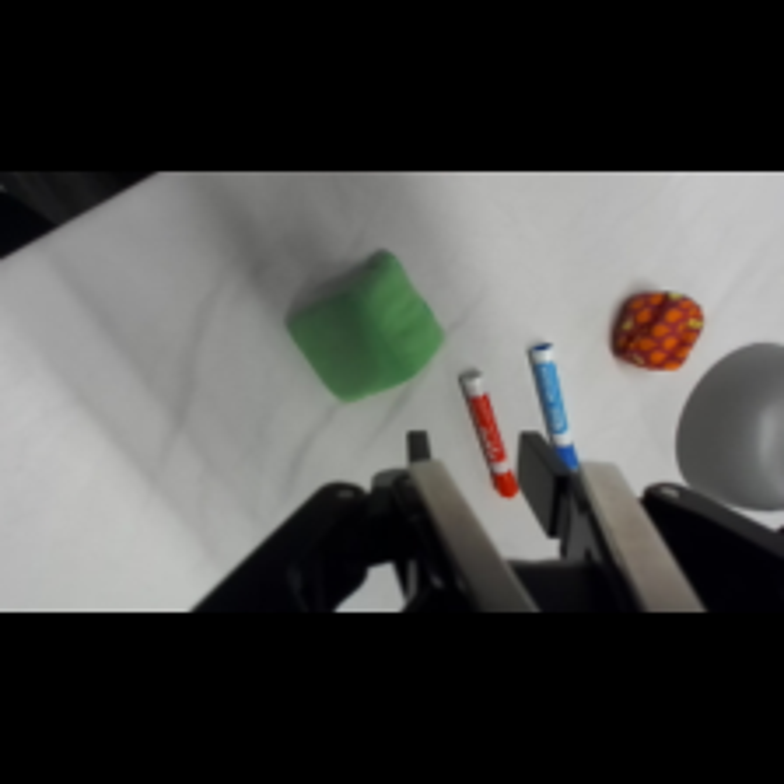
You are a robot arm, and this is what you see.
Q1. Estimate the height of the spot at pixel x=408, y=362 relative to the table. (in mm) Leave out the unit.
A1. 42

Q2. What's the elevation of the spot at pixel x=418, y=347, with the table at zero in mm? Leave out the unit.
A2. 33

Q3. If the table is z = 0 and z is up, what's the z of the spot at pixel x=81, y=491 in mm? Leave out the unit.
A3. 0

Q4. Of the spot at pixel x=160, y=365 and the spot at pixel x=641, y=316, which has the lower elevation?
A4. spot at pixel x=160, y=365

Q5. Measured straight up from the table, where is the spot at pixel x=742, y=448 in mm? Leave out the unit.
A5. 41

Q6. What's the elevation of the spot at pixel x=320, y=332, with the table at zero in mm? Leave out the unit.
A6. 19

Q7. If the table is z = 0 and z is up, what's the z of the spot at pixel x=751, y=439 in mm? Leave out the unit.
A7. 43

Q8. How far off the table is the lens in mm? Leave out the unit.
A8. 332

